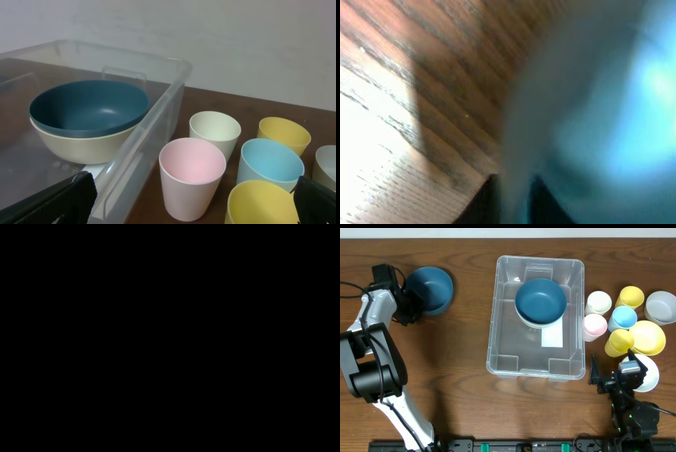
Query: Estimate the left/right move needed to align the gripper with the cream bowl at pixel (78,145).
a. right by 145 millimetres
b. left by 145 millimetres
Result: b
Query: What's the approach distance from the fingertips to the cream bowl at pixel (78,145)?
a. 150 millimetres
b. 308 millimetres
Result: a
